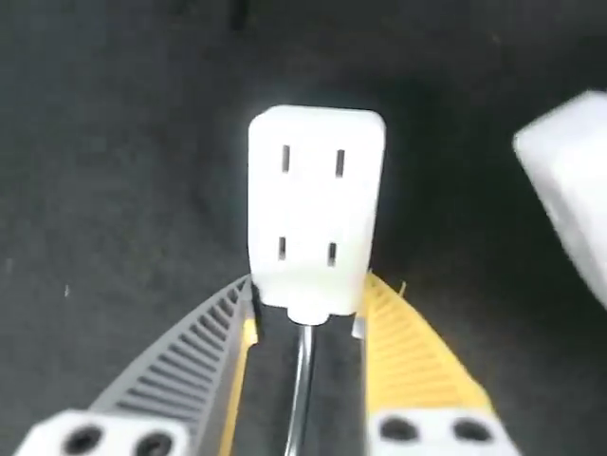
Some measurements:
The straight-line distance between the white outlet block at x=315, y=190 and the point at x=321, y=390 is 8.2 cm.
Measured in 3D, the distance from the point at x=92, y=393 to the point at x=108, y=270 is 5.5 cm.
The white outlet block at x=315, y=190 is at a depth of 10.3 cm.
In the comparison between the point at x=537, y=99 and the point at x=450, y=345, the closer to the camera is the point at x=537, y=99.
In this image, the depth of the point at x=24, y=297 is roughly 16.7 cm.
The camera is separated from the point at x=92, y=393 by 17.3 cm.
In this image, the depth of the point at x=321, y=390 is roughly 15.0 cm.
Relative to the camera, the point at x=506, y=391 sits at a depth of 13.6 cm.
